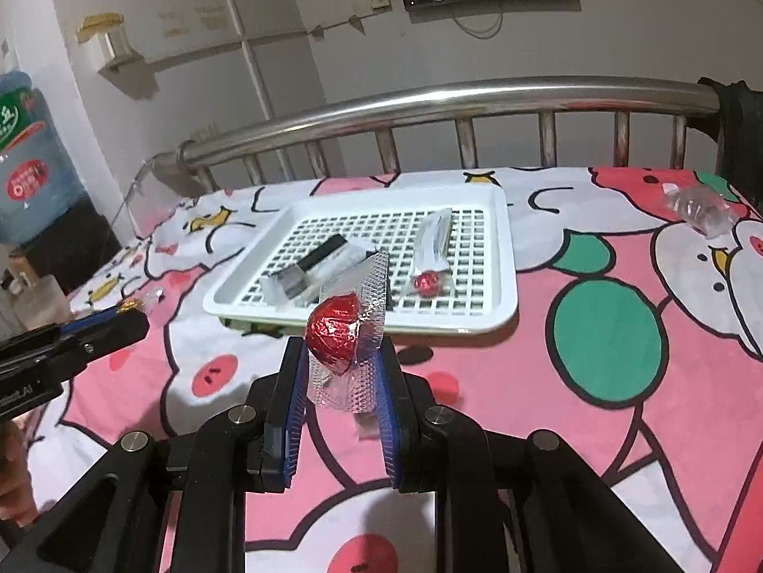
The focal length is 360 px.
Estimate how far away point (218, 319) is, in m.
0.40
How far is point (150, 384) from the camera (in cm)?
32.8
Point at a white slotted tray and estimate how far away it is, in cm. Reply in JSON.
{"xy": [481, 298], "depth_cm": 29.9}
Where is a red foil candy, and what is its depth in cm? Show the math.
Pixel: (330, 327)
Endpoints: (328, 369), (334, 296)
Apparent size = sqrt((334 - 328)^2 + (369 - 296)^2) = 73 px
Real size ≈ 2.3 cm
Distance from the camera = focal length * real size / apparent size = 360 * 2.3 / 73 = 11.3 cm
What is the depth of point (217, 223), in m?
0.65
